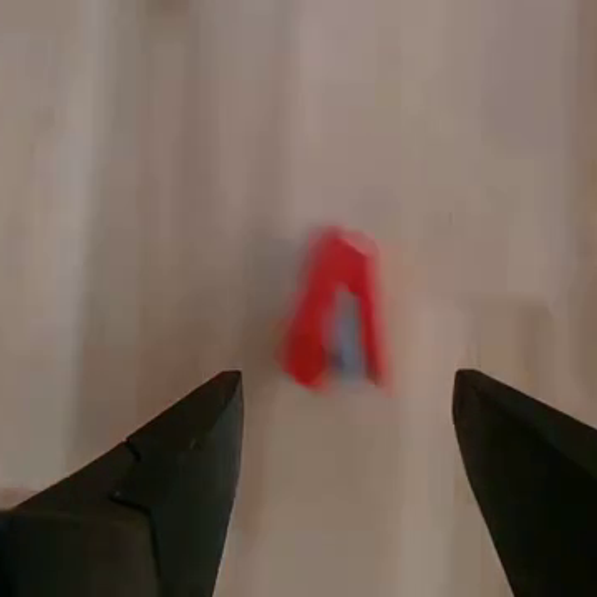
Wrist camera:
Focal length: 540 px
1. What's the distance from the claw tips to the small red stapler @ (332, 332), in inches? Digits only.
1.3
